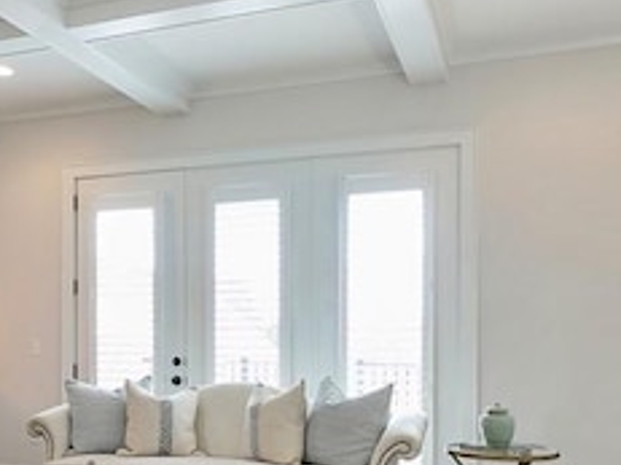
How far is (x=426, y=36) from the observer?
14.1ft

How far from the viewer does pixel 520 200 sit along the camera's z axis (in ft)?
15.8

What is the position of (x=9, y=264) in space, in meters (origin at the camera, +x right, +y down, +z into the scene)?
(-2.26, 0.24, 5.68)

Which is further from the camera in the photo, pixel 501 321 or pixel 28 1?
pixel 501 321

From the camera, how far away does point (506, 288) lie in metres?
4.76

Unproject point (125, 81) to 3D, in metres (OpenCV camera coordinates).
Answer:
(-1.13, -0.88, 4.77)

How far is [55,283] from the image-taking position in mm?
5572

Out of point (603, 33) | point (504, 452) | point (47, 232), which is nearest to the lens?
point (504, 452)

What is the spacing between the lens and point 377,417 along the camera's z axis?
160 inches

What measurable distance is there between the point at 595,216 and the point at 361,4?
1746 mm

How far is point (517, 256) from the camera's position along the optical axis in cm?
477

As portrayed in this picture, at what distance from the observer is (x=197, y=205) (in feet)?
17.6

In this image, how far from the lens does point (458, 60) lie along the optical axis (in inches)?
197

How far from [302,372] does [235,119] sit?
172 centimetres

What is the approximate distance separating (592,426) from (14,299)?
3.92 metres

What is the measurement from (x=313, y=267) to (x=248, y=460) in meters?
1.40

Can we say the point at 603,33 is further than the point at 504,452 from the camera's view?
Yes

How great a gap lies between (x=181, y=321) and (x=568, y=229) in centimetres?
242

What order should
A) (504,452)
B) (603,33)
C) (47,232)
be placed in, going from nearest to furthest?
(504,452) < (603,33) < (47,232)

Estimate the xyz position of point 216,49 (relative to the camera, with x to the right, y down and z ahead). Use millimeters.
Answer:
(-579, -1049, 4789)

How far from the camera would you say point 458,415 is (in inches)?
186

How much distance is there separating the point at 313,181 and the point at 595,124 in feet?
5.25

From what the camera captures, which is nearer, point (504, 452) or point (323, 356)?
point (504, 452)
